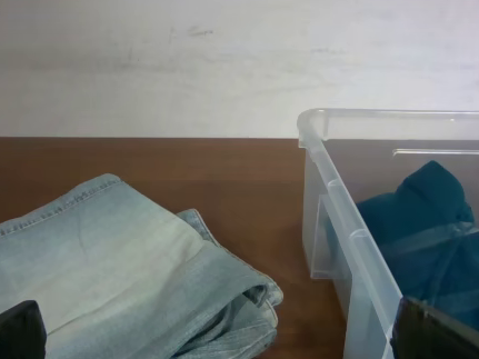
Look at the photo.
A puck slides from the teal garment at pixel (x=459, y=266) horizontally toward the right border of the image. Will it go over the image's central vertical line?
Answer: no
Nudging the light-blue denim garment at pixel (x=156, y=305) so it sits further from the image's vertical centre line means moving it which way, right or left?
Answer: left
